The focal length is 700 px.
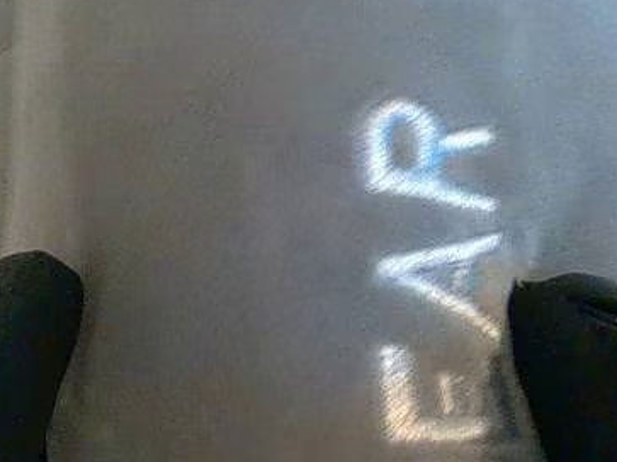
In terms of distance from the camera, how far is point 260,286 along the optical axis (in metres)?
0.089

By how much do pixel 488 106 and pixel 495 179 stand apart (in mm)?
11

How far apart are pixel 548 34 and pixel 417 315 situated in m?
0.056

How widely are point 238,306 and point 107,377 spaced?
2.0 cm

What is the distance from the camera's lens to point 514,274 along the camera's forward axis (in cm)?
9.8

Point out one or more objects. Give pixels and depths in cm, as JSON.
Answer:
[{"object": "pillow", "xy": [264, 182], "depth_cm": 9.4}]

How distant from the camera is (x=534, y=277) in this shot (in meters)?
0.100

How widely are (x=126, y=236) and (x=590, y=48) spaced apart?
0.267ft

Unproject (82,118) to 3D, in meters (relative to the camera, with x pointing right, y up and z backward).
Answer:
(-0.036, 0.018, -0.110)

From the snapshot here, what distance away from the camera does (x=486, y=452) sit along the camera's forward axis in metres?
0.085

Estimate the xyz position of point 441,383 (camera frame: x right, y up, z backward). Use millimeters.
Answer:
(16, -19, -87)

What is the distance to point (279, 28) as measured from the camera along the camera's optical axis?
103mm

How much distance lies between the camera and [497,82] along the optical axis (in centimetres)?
10.8

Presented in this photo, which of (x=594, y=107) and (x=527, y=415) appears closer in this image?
(x=527, y=415)

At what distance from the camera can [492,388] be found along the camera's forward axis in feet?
0.291

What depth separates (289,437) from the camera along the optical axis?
8.0 cm

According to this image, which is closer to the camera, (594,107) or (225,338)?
(225,338)
